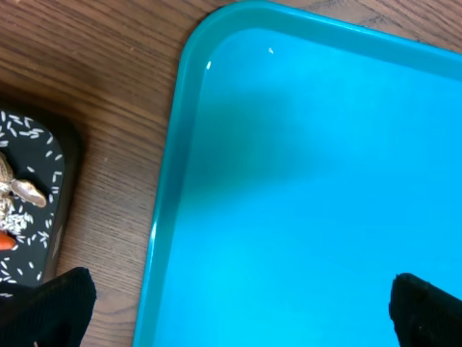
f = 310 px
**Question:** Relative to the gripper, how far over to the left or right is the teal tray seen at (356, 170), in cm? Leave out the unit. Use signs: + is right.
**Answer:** +8.7

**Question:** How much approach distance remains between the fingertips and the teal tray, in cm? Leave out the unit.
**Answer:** 14.6

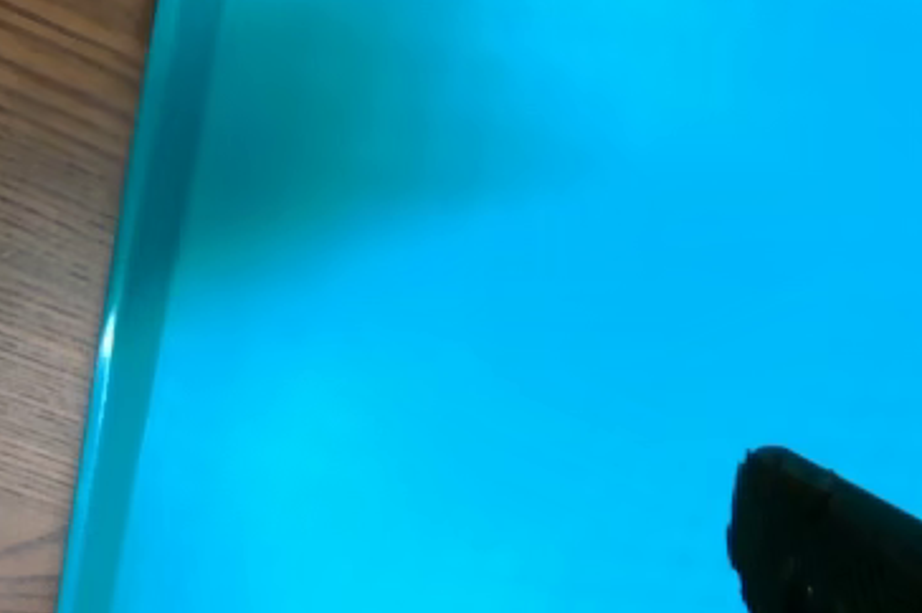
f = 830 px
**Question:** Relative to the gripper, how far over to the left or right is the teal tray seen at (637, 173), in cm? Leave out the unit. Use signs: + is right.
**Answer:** +8.5

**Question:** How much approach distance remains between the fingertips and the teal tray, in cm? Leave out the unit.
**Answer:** 14.6

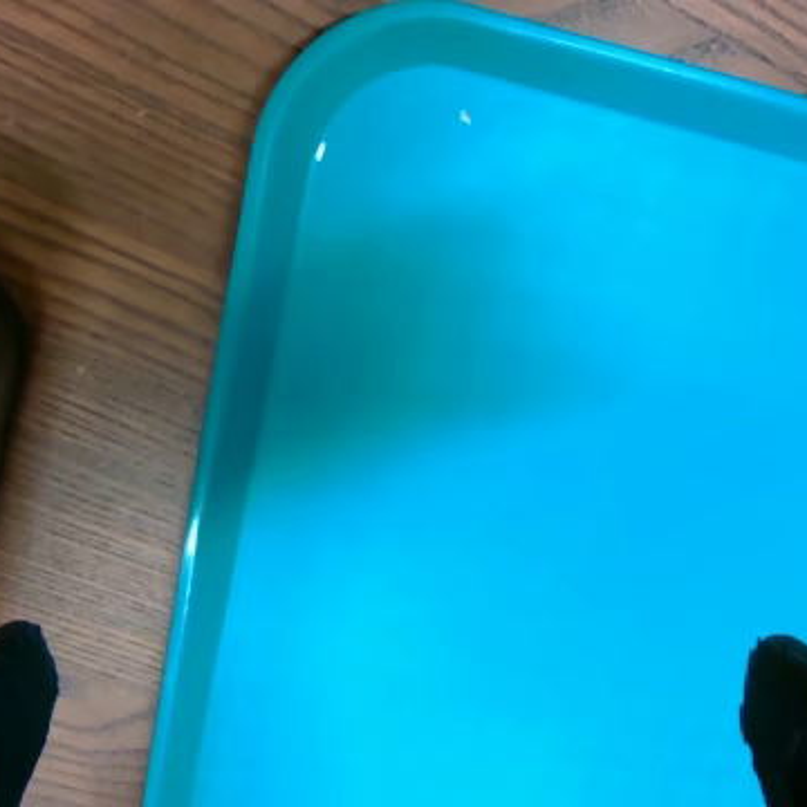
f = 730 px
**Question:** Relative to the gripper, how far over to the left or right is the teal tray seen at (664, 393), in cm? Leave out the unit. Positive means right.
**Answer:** +8.6

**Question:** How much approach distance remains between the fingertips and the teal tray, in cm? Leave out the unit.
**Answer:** 14.6

